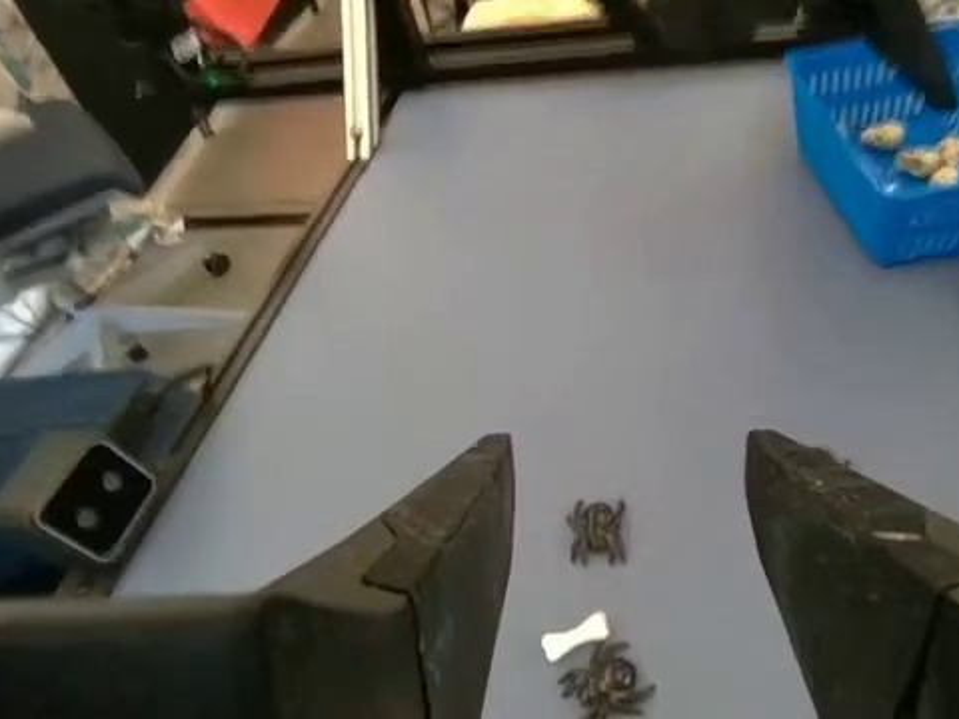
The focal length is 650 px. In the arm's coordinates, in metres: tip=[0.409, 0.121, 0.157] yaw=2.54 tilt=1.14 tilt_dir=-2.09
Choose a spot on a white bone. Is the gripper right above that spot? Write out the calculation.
White bone: at (574, 638)
Going straight down, the gripper lands: below the image
Gap right in the image ≈ -0.036 m
Gap up in the image ≈ 0.033 m
Image right, in the arm's axes = (cos(yaw), sin(yaw)) = (cos(2.54), sin(2.54)) = (-0.824, 0.566)
Image up, in the arm's axes = (-sin(yaw), cos(yaw)) = (-0.566, -0.824)
Move = gap right * image right + gap up * image up = -0.036 * (-0.824, 0.566) + 0.033 * (-0.566, -0.824) = (0.011, -0.048) m
New position = tip + move = (0.409, 0.121) + (0.011, -0.048) = (0.420, 0.073) m
Distance to move = sqrt(0.011^2 + (-0.048)^2) = 0.049 m
Lined up (within 0.02 m)? 0.049 >= 0.02, so no
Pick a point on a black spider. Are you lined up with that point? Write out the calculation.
Black spider: at (598, 524)
Going straight down, the gripper lands: below the image
Gap right in the image ≈ -0.025 m
Gap up in the image ≈ 0.079 m
Image right, in the arm's axes = (cos(yaw), sin(yaw)) = (cos(2.54), sin(2.54)) = (-0.824, 0.566)
Image up, in the arm's axes = (-sin(yaw), cos(yaw)) = (-0.566, -0.824)
Move = gap right * image right + gap up * image up = -0.025 * (-0.824, 0.566) + 0.079 * (-0.566, -0.824) = (-0.024, -0.079) m
New position = tip + move = (0.409, 0.121) + (-0.024, -0.079) = (0.385, 0.042) m
Distance to move = sqrt((-0.024)^2 + (-0.079)^2) = 0.083 m
Lined up (within 0.02 m)? 0.083 >= 0.02, so no
